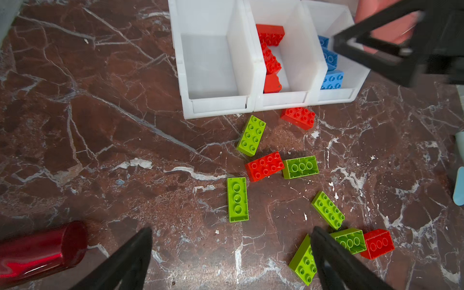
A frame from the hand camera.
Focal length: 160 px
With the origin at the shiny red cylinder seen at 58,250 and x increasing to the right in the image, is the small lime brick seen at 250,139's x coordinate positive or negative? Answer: positive
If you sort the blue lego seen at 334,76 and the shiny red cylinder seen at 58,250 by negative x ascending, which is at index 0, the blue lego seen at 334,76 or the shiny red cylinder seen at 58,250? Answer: the blue lego
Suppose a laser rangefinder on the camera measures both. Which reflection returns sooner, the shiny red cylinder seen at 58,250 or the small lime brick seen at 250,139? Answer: the shiny red cylinder
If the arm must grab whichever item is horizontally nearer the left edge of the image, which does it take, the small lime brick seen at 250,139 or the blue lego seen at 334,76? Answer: the small lime brick
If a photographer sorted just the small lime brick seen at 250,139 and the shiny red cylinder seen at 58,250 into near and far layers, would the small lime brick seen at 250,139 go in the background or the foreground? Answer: the background
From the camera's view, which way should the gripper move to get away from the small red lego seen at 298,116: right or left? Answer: left
